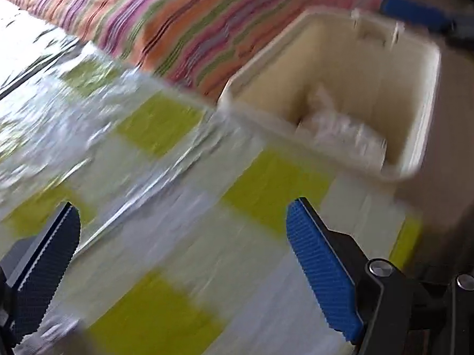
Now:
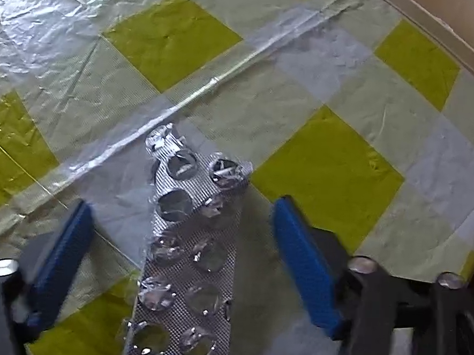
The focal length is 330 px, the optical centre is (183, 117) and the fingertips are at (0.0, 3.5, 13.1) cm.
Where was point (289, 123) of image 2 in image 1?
[119, 288]
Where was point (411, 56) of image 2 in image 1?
[265, 191]
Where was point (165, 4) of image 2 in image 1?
[47, 186]
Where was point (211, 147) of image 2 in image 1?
[62, 310]
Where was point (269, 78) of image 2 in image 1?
[110, 250]
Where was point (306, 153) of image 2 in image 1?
[130, 312]
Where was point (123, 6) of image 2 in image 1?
[20, 192]
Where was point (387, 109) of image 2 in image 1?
[219, 262]
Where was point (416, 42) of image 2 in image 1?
[274, 172]
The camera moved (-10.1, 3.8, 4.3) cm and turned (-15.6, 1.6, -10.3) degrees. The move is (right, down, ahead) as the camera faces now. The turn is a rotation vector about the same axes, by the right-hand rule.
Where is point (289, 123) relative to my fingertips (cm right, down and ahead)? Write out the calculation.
Same point in image 1: (119, 288)
Lens distortion: noticeable, but triangulation still works here
Without the rotation = (119, 288) rotated by (15.6, -1.6, 10.3) degrees = (96, 174)
Disparity in x = 96 − 289 = -193 px
Pixels from centre = 96 − 183 = -87 px
Depth = (focal length × move right − pixels from centre × move ahead) ÷ disparity = (330 × (-10.1) − (-87) × 4.3) ÷ (-193) = (-3333 − (-374.1)) ÷ (-193) = -2958.9 ÷ (-193) = 15.3 cm
Right of the camera ≈ 5.1 cm
Down from the camera ≈ 0.3 cm
Offset = (right, down, depth) − fingertips = (5.1, 0.3, 15.3) − (0.0, 3.5, 13.1) = (5.1, -3.2, 2.2) cm
Is that point where the fingertips would close? no
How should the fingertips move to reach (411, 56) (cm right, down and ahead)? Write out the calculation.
Same point in image 1: (265, 191)
Lens distortion: too large to triangulate
Estimated depth ≈ 16.7 cm
Right of the camera ≈ 14.2 cm
Down from the camera ≈ -3.8 cm
Offset = (right, down, depth) − fingertips = (14.2, -3.8, 16.7) − (0.0, 3.5, 13.1) = (14.2, -7.3, 3.6) cm
Is that point where the fingertips would close? no
